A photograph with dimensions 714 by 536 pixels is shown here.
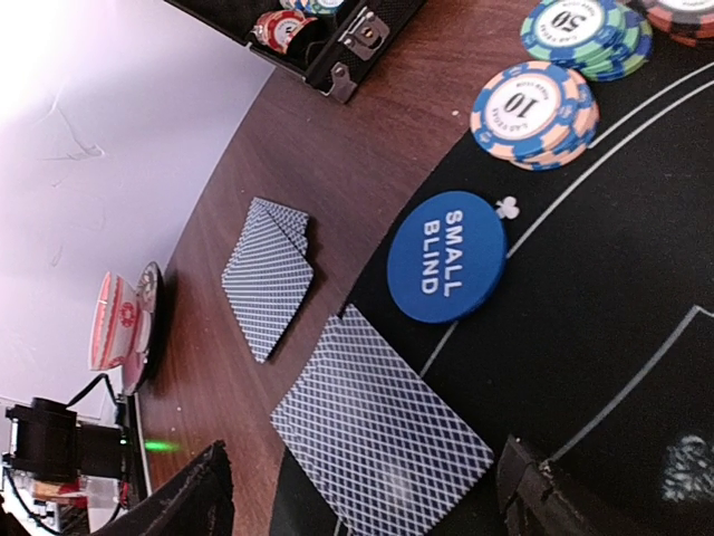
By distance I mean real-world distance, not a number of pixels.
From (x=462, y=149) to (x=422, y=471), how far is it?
11.9 centimetres

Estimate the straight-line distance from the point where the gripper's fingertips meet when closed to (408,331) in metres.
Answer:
0.06

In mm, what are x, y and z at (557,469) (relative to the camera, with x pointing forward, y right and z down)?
(71, 45, 48)

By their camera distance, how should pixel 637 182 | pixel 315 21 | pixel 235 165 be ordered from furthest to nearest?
pixel 235 165 > pixel 315 21 > pixel 637 182

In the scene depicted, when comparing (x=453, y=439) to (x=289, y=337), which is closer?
(x=453, y=439)

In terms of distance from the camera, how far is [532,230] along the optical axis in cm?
11.2

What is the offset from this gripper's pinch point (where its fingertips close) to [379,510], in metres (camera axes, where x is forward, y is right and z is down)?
(0.023, 0.004, 0.033)

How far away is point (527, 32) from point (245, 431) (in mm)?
239

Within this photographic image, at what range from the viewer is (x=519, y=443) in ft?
0.28

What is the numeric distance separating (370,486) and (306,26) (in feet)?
0.99

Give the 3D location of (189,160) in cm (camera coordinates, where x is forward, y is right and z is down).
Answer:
(41.5, -21.0, -12.7)

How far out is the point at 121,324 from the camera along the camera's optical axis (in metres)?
0.33

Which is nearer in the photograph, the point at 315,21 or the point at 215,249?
the point at 315,21

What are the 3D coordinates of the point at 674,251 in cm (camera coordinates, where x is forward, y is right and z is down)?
(7.8, 8.3, -0.4)

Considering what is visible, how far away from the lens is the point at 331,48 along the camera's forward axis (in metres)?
0.19

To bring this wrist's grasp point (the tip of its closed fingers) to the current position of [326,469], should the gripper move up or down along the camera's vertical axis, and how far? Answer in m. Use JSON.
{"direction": "down", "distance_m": 0.028}

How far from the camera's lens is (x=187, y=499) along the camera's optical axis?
0.07 meters

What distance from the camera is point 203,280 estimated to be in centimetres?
30.5

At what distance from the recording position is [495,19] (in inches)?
5.94

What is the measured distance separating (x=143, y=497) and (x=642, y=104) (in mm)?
470

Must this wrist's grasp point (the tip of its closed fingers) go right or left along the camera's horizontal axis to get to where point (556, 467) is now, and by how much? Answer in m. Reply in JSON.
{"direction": "right", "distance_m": 0.044}

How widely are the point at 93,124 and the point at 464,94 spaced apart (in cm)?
41.9

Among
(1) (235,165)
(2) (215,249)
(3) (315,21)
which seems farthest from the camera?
(1) (235,165)

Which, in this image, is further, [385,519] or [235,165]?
[235,165]

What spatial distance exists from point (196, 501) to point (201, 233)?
31.2 cm

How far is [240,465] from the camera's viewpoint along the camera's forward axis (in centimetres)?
19.3

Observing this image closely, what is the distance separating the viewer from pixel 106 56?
12.26 inches
